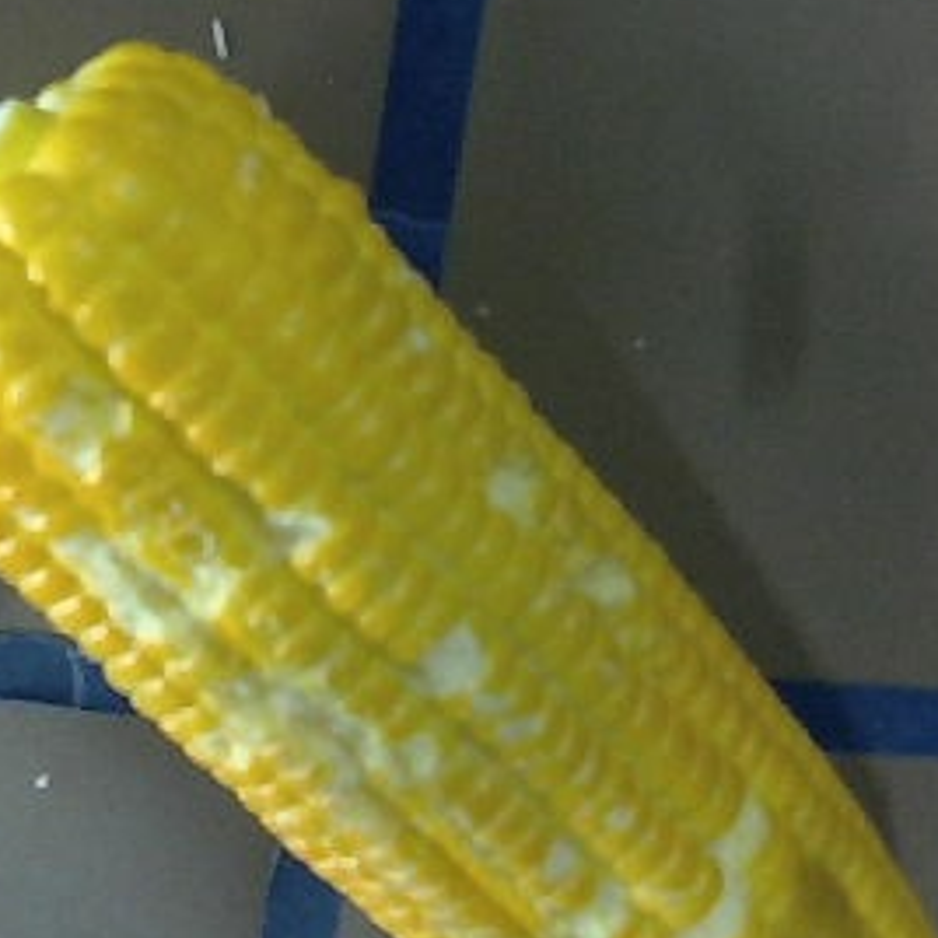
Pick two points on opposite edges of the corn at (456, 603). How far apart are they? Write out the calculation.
Real size ≈ 4.6 cm
Endpoints: (235, 790), (596, 485)
Size in pixels = √((596 − 235)² + (790 − 485)²) = 473 px
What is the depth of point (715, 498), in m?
0.204
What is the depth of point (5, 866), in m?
0.200
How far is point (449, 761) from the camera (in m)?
0.149
